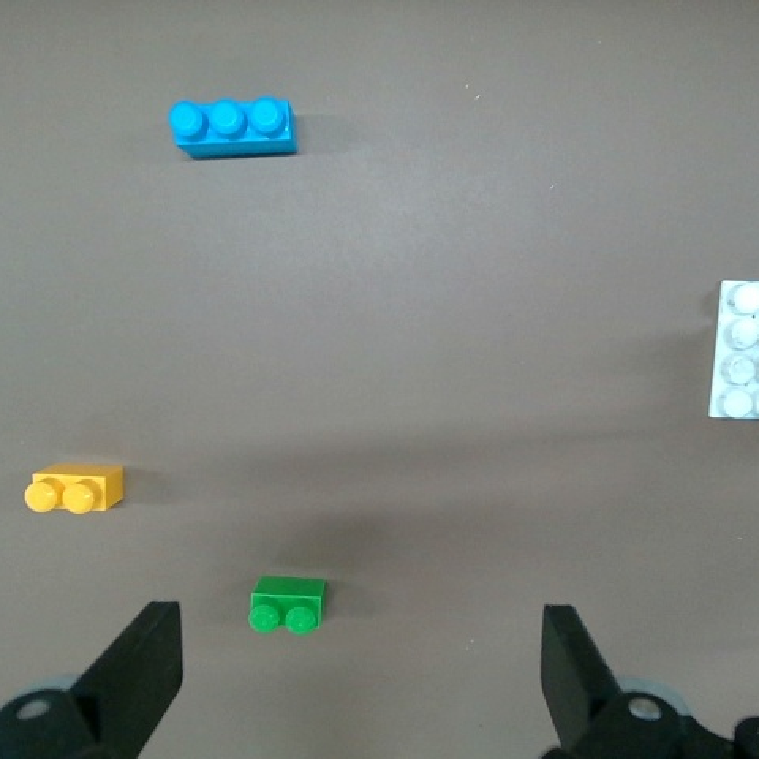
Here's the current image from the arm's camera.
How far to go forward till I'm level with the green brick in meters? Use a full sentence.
Moving straight along its axis, the tool tip reaches the level of the green brick after 0.366 m.

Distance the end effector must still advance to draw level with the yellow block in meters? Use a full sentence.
Along where the gripper points, the separation between its tips and the yellow block is 0.346 m.

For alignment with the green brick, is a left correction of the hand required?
yes

